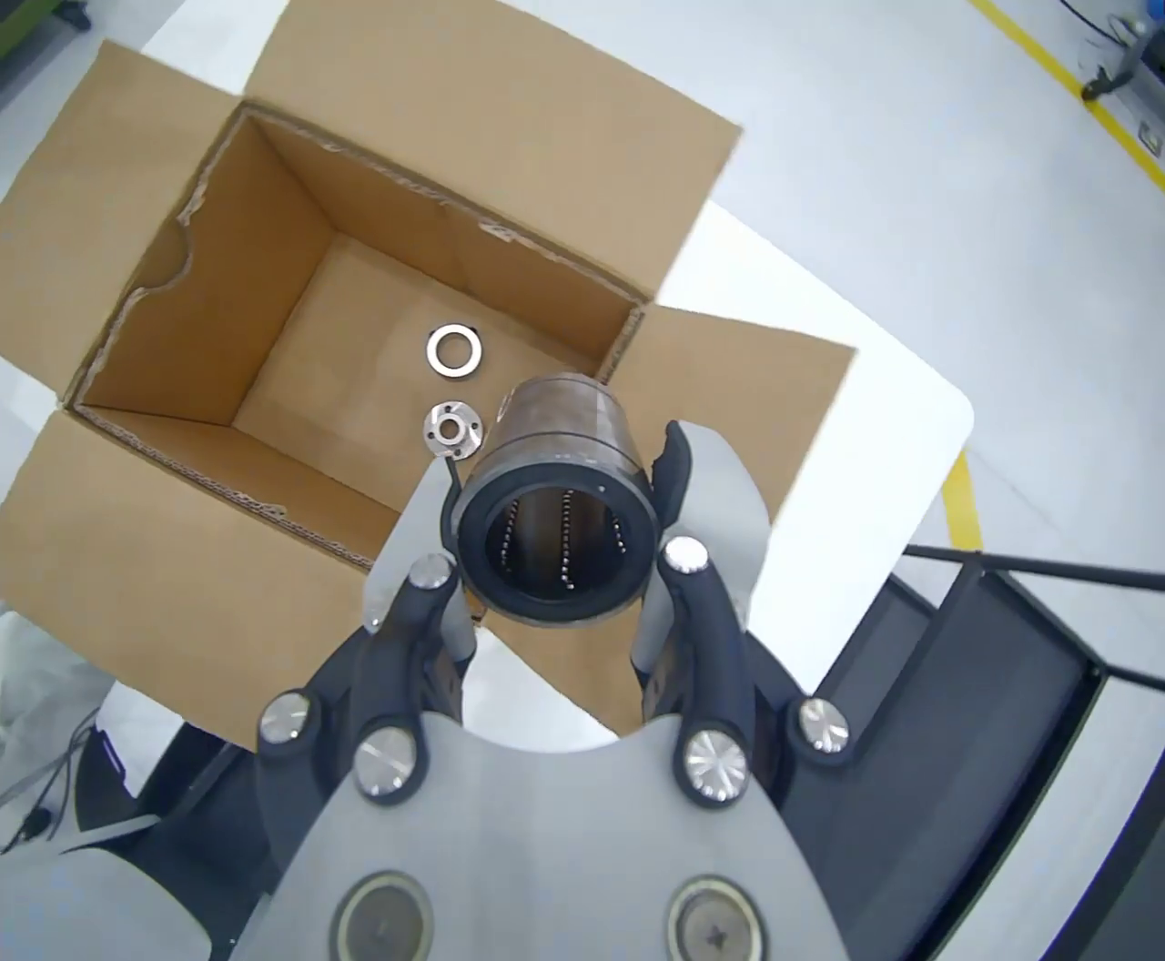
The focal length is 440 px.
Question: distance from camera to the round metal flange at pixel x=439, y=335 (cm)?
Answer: 40.9 cm from the camera.

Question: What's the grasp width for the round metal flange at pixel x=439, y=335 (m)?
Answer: It measures about 0.052 m.

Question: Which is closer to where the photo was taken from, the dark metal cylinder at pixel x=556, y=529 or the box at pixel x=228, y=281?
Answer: That's the dark metal cylinder.

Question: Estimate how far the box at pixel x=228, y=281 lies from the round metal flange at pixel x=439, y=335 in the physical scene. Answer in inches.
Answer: Looks like 6.5 in.

